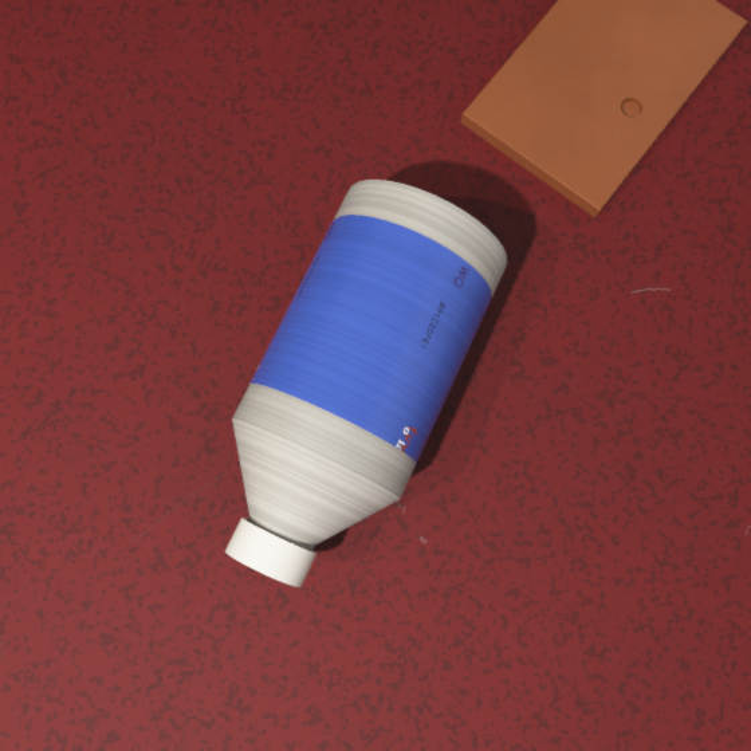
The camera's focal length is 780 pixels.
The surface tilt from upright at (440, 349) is 42°.
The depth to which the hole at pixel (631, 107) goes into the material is 3 mm.
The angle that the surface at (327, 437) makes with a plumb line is 83°.
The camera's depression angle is 78°.
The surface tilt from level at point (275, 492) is 39°.
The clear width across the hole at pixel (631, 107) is 10 mm.
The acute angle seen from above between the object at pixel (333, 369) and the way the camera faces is 26°.
